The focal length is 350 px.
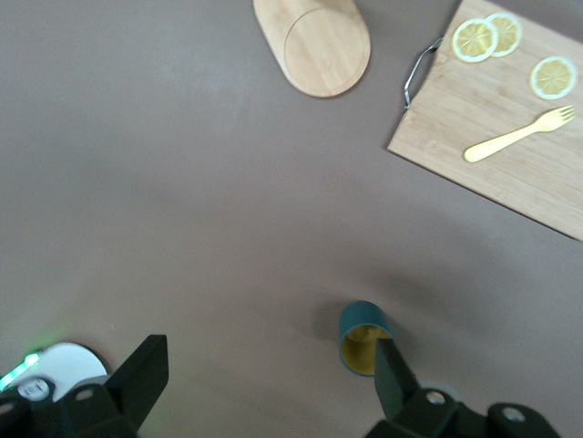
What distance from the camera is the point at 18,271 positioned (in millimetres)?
652

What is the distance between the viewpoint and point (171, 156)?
0.589m

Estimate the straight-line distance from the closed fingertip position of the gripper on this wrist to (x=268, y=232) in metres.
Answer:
0.430

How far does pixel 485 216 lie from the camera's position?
0.550 metres

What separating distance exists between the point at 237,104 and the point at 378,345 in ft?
1.641

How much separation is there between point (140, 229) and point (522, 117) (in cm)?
63.2

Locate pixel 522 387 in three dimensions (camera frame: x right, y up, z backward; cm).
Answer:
(38.2, -27.5, -58.6)

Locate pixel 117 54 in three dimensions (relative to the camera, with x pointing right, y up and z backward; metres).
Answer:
(-0.290, 0.275, -0.572)

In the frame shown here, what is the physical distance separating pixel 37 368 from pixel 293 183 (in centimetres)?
56.3

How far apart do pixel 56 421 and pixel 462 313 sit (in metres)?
0.596

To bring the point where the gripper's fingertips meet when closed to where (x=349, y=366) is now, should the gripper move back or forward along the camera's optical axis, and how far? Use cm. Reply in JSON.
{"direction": "forward", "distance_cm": 35.0}

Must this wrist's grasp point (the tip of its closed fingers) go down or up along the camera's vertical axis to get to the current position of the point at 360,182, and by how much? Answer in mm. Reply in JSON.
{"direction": "up", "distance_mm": 127}

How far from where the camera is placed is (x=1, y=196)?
632 millimetres

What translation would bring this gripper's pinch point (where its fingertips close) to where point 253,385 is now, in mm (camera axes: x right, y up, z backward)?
(-63, -232, -472)

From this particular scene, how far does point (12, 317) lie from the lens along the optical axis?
0.668 meters

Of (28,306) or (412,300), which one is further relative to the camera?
(28,306)

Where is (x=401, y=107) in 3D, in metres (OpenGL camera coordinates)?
(0.164, 0.177, -0.540)

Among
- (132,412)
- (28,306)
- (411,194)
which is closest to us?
(132,412)

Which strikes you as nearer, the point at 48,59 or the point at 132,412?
the point at 132,412

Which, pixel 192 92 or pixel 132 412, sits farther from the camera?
pixel 192 92

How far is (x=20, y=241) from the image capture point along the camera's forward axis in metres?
0.642

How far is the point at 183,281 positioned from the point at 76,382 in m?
0.253

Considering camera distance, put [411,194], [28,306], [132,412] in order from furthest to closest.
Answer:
[28,306] > [411,194] > [132,412]

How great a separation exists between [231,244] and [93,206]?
25.6 centimetres

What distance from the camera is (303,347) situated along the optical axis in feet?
2.018

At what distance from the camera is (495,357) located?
0.583 m

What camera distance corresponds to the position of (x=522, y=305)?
0.565m
